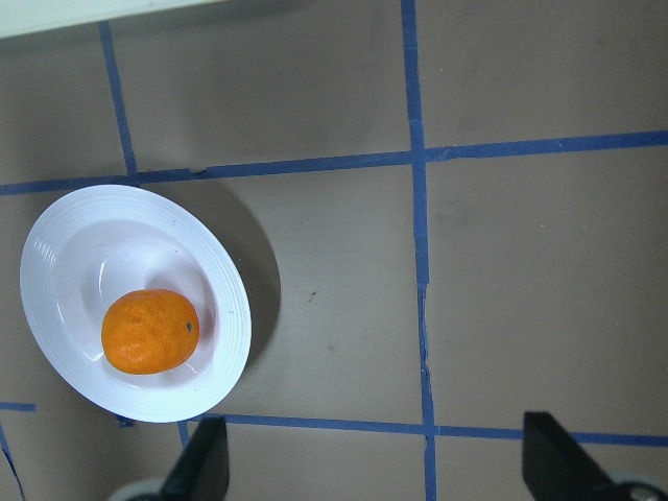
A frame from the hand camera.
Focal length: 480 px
the orange @ (x=151, y=324) horizontal side vs hand	left
fingertips → the white round plate @ (x=108, y=240) (mm)	344
viewer distance to the orange @ (x=151, y=324) (mm)	383
